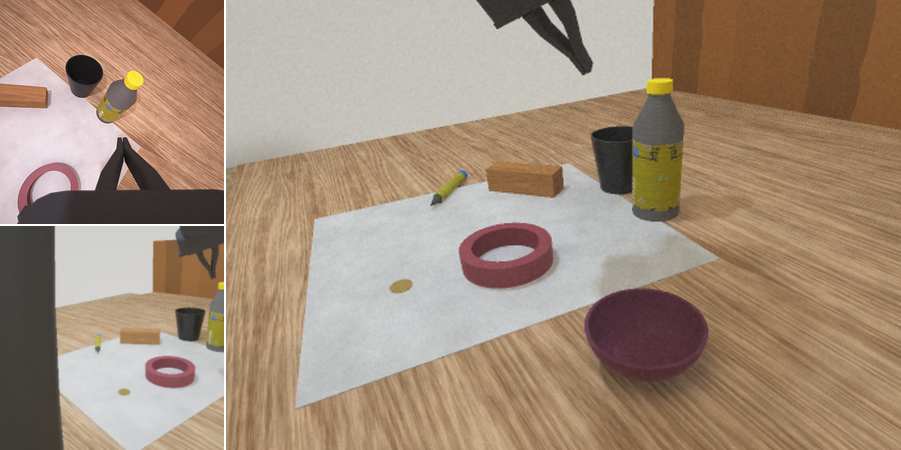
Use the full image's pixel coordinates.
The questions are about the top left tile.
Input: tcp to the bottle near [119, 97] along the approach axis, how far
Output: 11.2 cm
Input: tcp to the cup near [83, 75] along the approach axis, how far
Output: 24.5 cm
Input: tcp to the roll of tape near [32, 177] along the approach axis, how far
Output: 8.6 cm
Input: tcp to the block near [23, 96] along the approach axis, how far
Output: 15.0 cm
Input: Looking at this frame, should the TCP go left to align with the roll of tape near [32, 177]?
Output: Yes
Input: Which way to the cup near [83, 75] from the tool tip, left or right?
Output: Left
